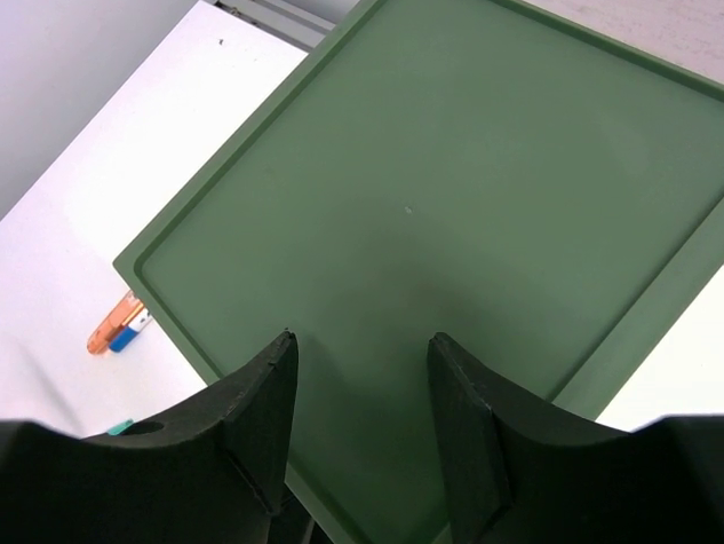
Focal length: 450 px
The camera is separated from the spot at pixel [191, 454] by 6 cm.
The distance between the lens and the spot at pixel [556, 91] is 17 cm.
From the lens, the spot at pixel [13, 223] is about 56 cm away.
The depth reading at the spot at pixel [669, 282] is 14 cm.
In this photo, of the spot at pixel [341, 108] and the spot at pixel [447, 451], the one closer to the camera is the spot at pixel [447, 451].
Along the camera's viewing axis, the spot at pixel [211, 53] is 56 cm out.
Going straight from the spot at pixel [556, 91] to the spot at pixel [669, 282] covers 8 cm.
